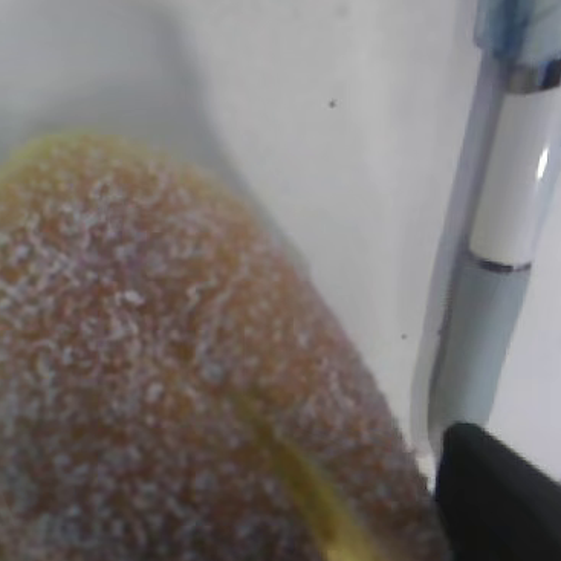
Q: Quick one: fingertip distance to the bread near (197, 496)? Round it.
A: ~4 cm
